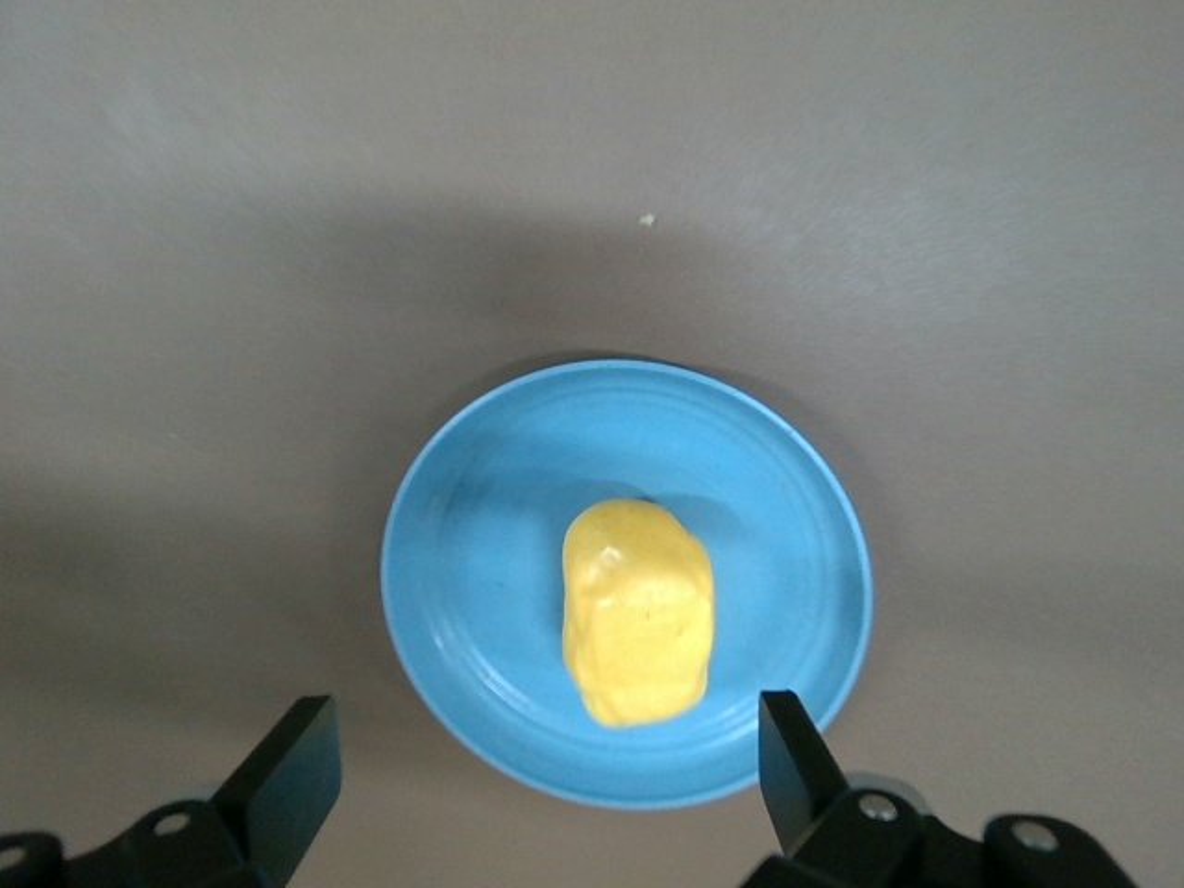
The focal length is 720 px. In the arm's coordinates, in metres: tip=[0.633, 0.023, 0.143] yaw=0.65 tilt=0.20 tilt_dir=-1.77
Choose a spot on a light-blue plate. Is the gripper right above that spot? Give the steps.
Light-blue plate: at (574, 435)
Going straight down, the gripper lands at: (612, 524)
Error right in the picture ≈ -0.019 m
Error up in the picture ≈ 0.030 m
Picture right, in the arm's axes = (cos(yaw), sin(yaw)) = (cos(0.65), sin(0.65)) = (0.796, 0.605)
Picture up, in the arm's axes = (-sin(yaw), cos(yaw)) = (-0.605, 0.796)
Move = error right × picture right + error up × picture up = -0.019 × (0.796, 0.605) + 0.030 × (-0.605, 0.796) = (-0.033, 0.012) m
Goal = tip + move = (0.633, 0.023) + (-0.033, 0.012) = (0.600, 0.035) m
Distance to move = √((-0.033)² + 0.012²) = 0.035 m
Lined up (within 0.02 m)? 0.035 ≥ 0.02, so no
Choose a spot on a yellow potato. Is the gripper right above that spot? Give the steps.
Yellow potato: at (639, 591)
Going straight down, the gripper lands at: (612, 524)
Error right in the picture ≈ 0.012 m
Error up in the picture ≈ -0.018 m
Picture right, in the arm's axes = (cos(yaw), sin(yaw)) = (cos(0.65), sin(0.65)) = (0.796, 0.605)
Picture up, in the arm's axes = (-sin(yaw), cos(yaw)) = (-0.605, 0.796)
Move = error right × picture right + error up × picture up = 0.012 × (0.796, 0.605) + (-0.018) × (-0.605, 0.796) = (0.020, -0.007) m
Goal = tip + move = (0.633, 0.023) + (0.020, -0.007) = (0.653, 0.016) m
Distance to move = √(0.020² + (-0.007)²) = 0.021 m
Lined up (within 0.02 m)? 0.021 ≥ 0.02, so no
